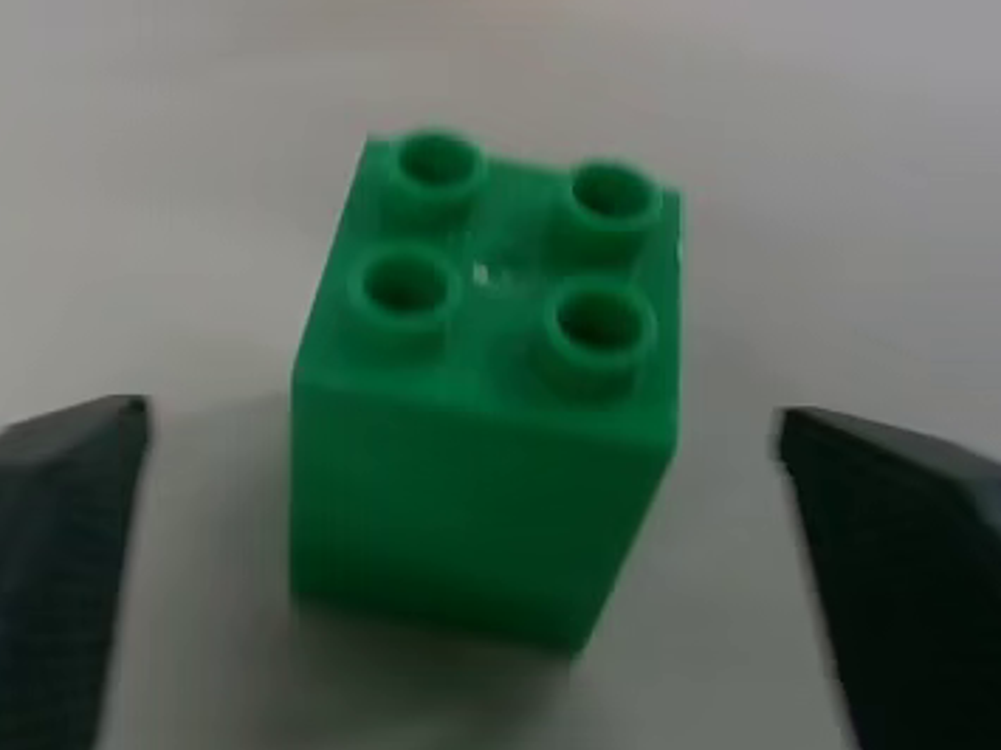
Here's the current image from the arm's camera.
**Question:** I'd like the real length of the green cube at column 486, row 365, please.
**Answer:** 1.9 inches

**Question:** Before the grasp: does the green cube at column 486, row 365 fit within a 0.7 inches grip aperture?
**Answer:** no

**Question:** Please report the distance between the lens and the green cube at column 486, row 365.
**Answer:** 3.7 inches

